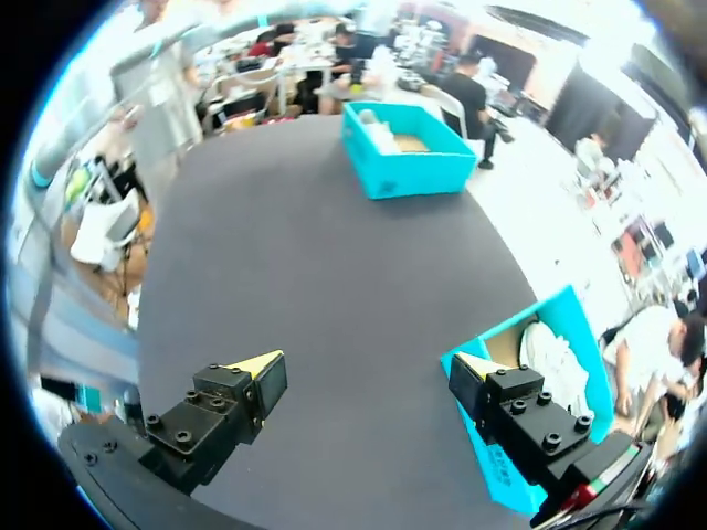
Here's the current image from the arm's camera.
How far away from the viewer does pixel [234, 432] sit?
about 0.055 metres
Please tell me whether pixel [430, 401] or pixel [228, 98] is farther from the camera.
pixel [228, 98]
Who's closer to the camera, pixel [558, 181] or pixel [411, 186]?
pixel [411, 186]
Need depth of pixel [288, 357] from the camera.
about 0.369 metres
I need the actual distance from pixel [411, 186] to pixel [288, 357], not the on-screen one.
about 0.495 metres
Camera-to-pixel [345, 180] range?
about 0.611 metres
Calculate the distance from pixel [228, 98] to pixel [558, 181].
about 4.674 metres
